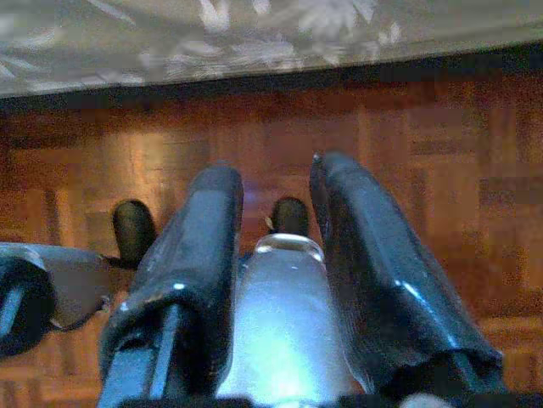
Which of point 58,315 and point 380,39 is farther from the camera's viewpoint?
point 380,39

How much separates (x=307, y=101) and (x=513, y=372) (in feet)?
2.38

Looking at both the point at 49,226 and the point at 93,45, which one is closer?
the point at 93,45

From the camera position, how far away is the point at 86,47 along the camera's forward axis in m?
0.37

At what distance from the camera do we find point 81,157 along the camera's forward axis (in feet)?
2.18

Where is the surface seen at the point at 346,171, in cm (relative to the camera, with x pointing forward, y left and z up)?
(7.9, -1.9, 0.7)

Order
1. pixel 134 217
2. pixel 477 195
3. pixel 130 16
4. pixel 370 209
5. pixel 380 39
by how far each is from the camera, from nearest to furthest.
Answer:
pixel 370 209 < pixel 130 16 < pixel 380 39 < pixel 134 217 < pixel 477 195

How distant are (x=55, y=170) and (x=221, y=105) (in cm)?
35.1

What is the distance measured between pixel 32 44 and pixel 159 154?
0.33 meters

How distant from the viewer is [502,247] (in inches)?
27.46

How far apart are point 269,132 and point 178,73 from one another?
25.0cm

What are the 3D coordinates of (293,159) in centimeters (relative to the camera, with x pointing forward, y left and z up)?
(68.2, -5.1, 8.2)

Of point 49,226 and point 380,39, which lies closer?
point 380,39

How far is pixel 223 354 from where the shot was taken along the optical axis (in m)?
0.07

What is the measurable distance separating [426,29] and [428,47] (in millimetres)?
45

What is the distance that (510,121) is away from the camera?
67.8 cm

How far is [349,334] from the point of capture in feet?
0.23

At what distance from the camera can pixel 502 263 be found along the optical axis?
2.295ft

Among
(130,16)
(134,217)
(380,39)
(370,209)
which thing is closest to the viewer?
(370,209)

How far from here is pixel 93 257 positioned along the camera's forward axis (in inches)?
17.55

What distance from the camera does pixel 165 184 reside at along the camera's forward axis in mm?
675

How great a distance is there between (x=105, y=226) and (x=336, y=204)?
0.69 m

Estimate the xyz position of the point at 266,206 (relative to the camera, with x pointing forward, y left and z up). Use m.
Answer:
(0.689, 0.002, -0.014)
